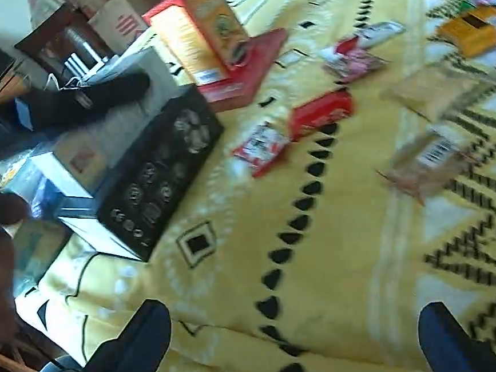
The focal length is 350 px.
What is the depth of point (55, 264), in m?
0.35
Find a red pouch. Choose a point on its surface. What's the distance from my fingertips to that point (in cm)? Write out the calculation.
Where the fingertips would meet: pixel (299, 306), depth ~ 12.9 cm
Red pouch: pixel (337, 104), depth ~ 31.5 cm
Forward = object depth - fingertip depth = 31.5 - 12.9 = 18.6 cm
Right of the fingertips ~ 3.6 cm
Down from the fingertips ~ -13.5 cm
Total distance = sqrt(forward**2 + right**2 + down**2) = sqrt(18.6**2 + 3.6**2 + (-13.5)**2) = 23.3 cm
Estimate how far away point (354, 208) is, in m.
0.24
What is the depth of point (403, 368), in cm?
16.0
